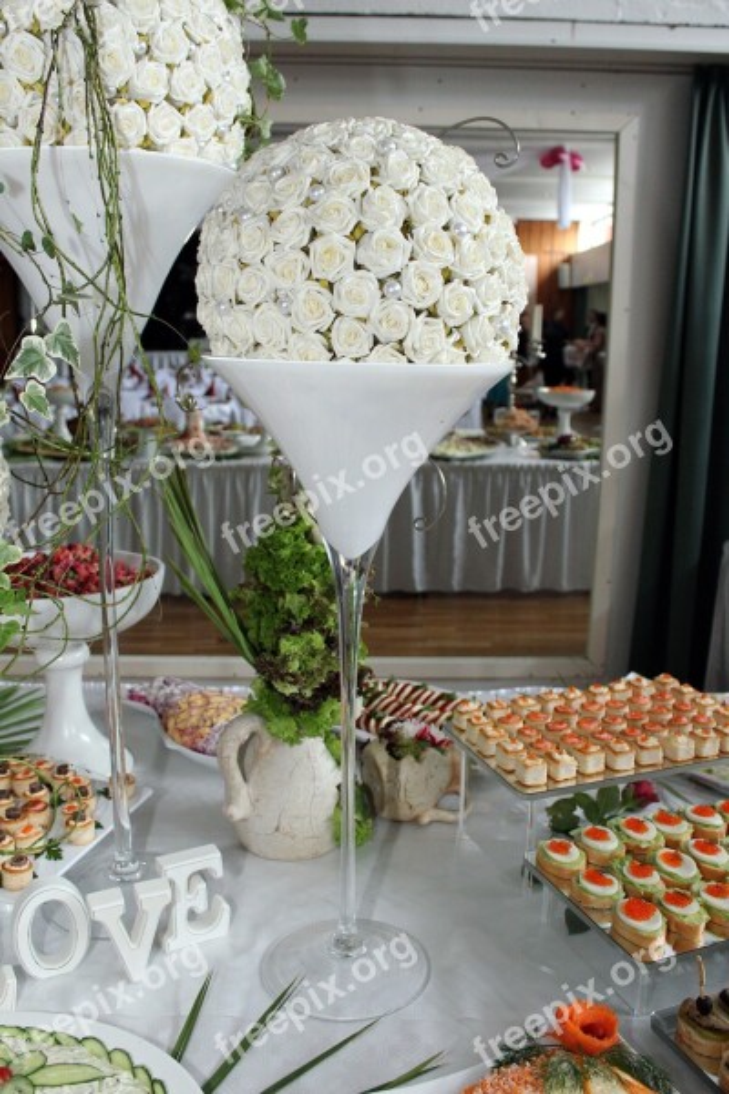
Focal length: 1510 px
Give the true size of the giant martini glass vase @ (350,516) along its longest axis. (Unit: centimetres) Format: JSON
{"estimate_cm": 65}

Please estimate the real-world length of the glass vase stem @ (112,650), taking its longest visible dimension. (Unit: centimetres) Format: JSON
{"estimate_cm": 56}

